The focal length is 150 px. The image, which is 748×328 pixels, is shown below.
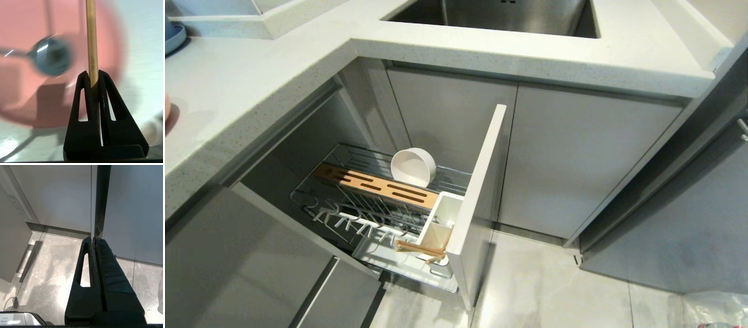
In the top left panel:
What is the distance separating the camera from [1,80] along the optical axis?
0.166m

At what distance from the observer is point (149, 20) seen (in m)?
0.234

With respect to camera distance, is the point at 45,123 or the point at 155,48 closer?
the point at 45,123

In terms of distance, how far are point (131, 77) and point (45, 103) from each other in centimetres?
12.4

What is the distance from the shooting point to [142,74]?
0.714 ft

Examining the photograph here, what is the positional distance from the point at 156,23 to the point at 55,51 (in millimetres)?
170

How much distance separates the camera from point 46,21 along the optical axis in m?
0.190

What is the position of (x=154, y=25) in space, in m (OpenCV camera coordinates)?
(0.116, -0.090, 0.235)

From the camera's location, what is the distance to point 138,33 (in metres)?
0.225

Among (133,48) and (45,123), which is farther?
(133,48)

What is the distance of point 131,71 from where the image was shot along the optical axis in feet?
0.701

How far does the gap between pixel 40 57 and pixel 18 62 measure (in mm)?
26

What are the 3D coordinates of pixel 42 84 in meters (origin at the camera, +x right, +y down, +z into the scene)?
(-0.048, 0.004, 0.180)

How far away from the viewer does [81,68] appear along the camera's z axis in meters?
0.195

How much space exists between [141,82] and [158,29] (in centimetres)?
9.5

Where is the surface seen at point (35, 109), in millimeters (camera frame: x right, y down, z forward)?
(-54, 32, 171)

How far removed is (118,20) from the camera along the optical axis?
220 millimetres

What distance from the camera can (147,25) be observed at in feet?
0.760

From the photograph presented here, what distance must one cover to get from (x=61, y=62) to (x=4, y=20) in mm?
82
